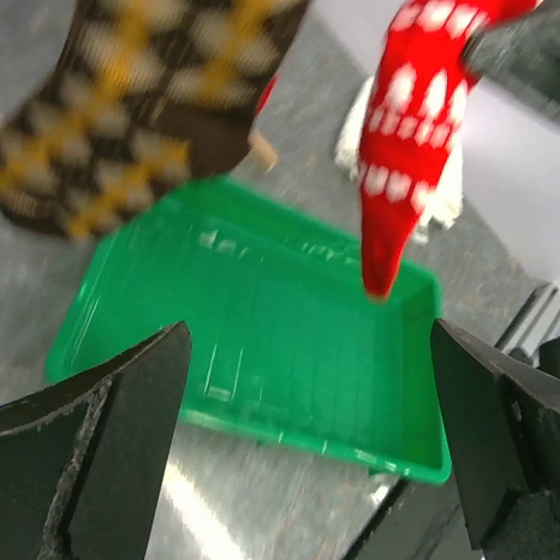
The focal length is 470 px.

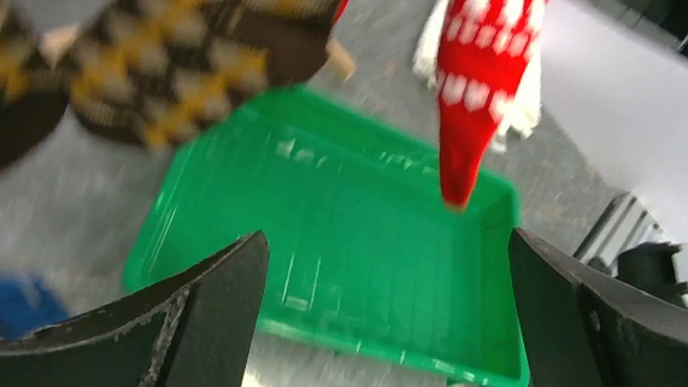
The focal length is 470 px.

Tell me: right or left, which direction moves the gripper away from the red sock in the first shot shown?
Left

